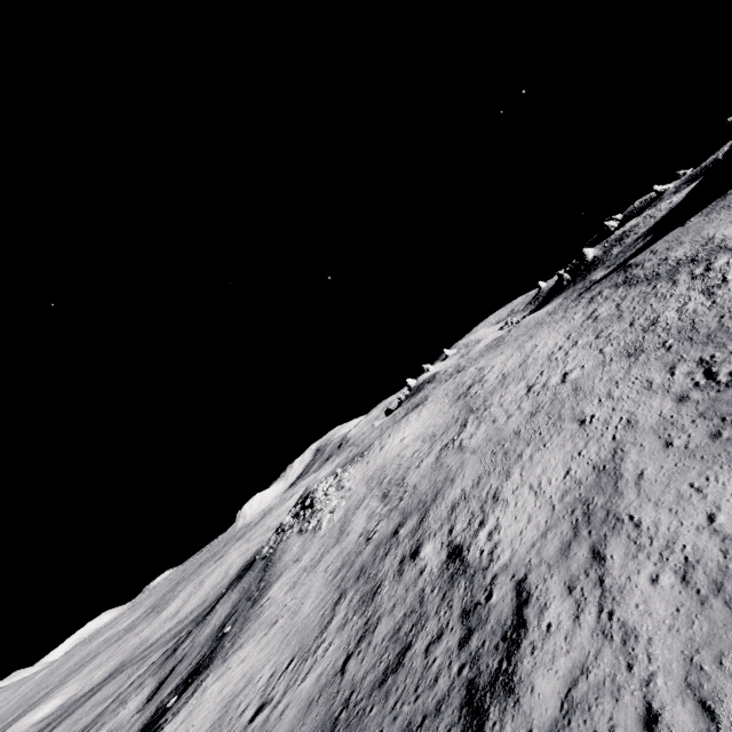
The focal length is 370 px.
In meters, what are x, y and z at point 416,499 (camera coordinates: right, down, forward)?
(3.59, 9.40, 25.83)

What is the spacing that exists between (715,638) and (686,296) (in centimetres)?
2288

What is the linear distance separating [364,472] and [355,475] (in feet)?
5.54

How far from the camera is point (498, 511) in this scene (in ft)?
58.9

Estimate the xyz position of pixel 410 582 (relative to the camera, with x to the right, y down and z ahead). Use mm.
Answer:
(2160, 10632, 17953)

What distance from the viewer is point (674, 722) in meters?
6.97

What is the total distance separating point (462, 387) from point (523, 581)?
1253 inches

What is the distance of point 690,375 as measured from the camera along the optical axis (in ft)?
54.6

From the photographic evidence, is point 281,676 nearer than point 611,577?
No

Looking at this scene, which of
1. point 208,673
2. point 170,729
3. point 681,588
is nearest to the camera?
point 681,588

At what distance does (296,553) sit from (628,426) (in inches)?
1159

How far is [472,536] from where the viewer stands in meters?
17.6

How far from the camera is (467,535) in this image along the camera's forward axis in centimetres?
1798

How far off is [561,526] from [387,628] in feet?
28.4

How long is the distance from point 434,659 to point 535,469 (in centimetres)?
1009

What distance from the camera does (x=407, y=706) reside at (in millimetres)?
11602

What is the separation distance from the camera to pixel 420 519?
22875 millimetres

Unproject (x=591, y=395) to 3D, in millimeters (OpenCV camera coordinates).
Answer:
(13135, 1696, 21281)

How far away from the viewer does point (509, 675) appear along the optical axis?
1019 cm

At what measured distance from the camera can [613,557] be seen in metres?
11.2

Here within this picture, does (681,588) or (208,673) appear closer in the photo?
(681,588)

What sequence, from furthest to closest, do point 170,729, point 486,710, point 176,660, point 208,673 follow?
point 176,660, point 208,673, point 170,729, point 486,710

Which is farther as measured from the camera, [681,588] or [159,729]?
[159,729]
